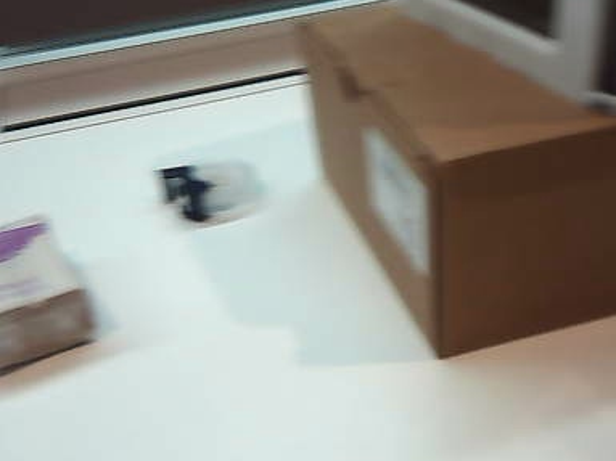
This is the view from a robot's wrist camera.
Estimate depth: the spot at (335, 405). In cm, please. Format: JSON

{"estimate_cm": 28.3}

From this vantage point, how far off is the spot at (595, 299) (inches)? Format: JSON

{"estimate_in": 12.1}

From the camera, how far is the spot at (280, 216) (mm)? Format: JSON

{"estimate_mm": 404}

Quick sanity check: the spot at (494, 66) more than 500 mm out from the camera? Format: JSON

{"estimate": false}

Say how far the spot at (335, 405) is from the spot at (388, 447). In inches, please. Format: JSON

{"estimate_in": 1.2}

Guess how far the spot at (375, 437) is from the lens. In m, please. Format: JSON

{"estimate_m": 0.268}

